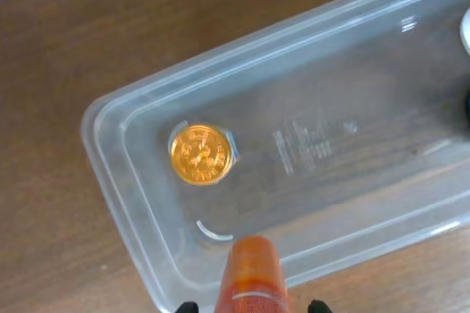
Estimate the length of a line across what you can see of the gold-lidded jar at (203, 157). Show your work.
True size ≈ 3.9 cm
Edges: (203, 124), (203, 185)
Apparent size = 185 − 124 = 61 px
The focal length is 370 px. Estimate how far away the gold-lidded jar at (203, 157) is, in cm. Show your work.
Depth = focal length × true size / apparent size = 370 × 3.9 / 61 = 23.7 cm
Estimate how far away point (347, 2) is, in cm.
18.7
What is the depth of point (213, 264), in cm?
30.6
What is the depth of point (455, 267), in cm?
30.7
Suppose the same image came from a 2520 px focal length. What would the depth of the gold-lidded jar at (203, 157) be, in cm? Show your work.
Depth = focal length × true size / apparent size = 2520 × 3.9 / 61 = 161.1 cm
